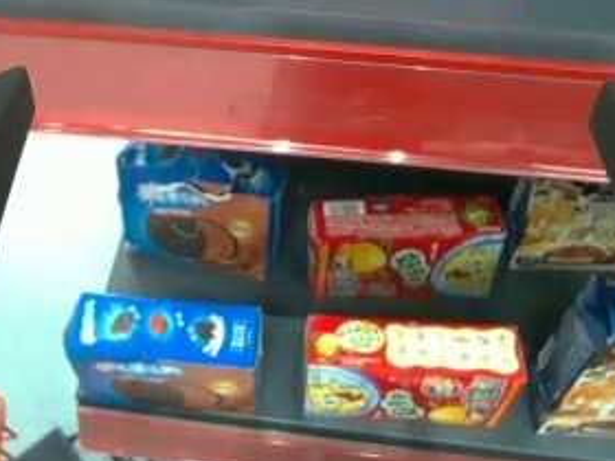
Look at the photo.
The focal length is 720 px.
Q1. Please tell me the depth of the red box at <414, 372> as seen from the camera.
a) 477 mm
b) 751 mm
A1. a

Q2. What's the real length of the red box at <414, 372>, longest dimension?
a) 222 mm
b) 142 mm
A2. b

